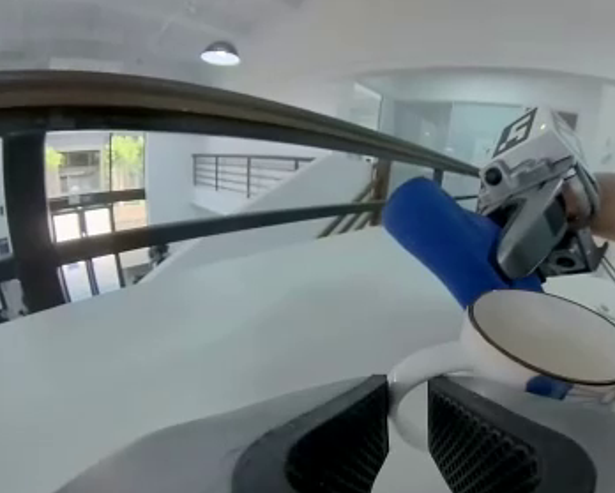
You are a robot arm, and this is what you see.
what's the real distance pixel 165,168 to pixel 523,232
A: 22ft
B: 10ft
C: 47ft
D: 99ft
A
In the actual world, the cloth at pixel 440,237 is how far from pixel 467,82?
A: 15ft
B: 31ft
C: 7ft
A
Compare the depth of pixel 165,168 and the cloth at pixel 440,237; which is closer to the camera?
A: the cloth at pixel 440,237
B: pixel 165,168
A
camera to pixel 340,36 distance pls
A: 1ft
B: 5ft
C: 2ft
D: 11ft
D
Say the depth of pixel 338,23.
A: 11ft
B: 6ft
A
